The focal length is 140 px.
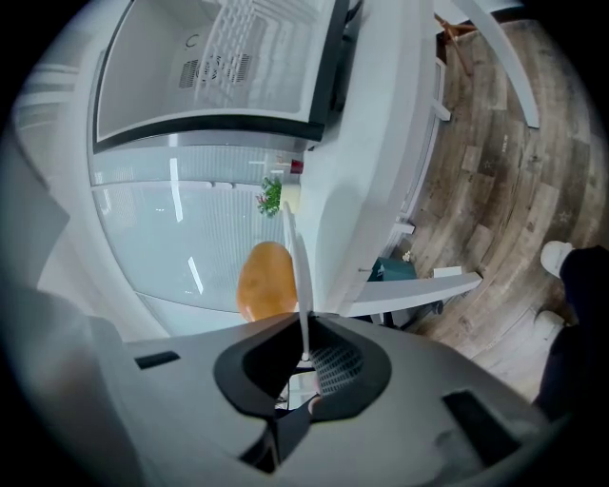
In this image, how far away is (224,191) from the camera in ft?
2.102

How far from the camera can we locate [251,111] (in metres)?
0.133

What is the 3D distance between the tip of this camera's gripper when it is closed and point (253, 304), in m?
0.040

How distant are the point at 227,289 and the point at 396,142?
1223 mm

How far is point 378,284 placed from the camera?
274 mm

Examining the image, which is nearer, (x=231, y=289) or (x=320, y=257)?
(x=320, y=257)

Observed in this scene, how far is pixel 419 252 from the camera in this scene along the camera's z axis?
0.737 meters

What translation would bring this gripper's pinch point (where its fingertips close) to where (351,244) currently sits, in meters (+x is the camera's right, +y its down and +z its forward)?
(0.051, -0.049, 0.024)

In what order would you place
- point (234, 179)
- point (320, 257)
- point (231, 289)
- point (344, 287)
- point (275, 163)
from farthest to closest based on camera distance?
point (231, 289) → point (234, 179) → point (275, 163) → point (320, 257) → point (344, 287)

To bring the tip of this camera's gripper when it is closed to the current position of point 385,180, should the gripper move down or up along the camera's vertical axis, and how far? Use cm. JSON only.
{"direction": "up", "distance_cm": 10.1}

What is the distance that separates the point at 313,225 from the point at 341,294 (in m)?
0.155

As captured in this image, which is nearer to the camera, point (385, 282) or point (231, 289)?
point (385, 282)

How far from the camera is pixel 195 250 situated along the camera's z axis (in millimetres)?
795

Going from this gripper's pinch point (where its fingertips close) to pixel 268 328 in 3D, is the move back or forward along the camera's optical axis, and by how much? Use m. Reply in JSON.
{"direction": "back", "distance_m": 0.028}

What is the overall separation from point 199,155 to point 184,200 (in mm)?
260

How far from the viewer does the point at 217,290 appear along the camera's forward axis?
1.000 meters

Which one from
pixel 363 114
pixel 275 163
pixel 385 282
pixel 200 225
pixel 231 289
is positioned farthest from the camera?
pixel 231 289

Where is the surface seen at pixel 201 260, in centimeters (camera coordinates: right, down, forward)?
(-69.7, 12.8, 83.6)

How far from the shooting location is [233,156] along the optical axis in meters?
0.560

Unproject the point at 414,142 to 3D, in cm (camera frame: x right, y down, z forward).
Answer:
(8.9, -8.1, 8.5)

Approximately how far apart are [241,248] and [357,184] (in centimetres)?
83.7

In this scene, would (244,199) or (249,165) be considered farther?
(244,199)

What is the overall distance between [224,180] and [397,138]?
0.736 meters

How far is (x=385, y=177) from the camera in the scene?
0.323 feet

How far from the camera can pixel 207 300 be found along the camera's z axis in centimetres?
105.3

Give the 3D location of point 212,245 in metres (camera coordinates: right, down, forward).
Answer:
(-0.568, 0.029, 0.793)

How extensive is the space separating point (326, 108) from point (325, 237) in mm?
173
